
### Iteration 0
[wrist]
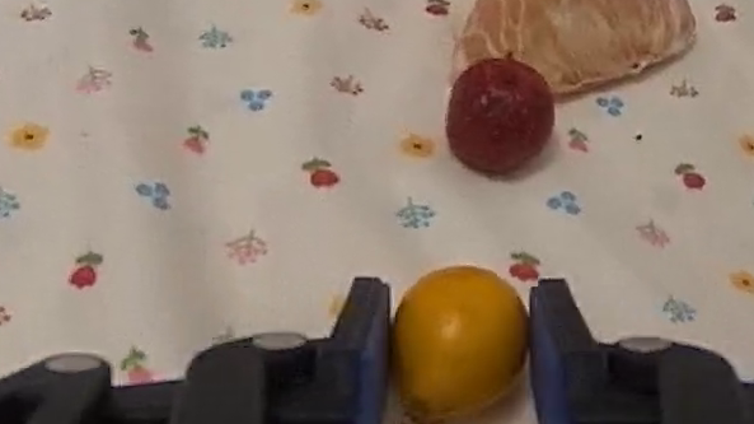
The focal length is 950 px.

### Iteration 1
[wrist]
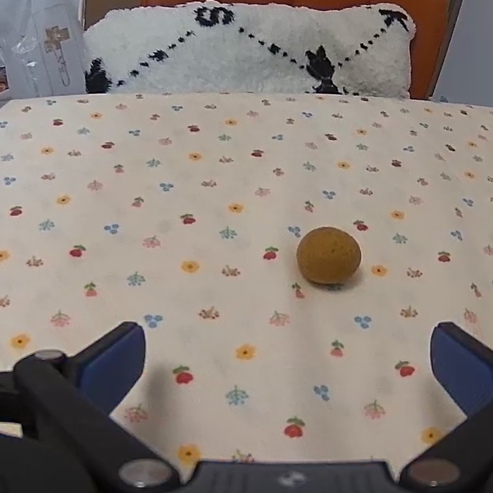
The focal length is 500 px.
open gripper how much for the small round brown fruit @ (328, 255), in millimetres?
Around 28 millimeters
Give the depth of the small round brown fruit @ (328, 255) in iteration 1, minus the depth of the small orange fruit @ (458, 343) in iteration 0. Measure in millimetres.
68 millimeters
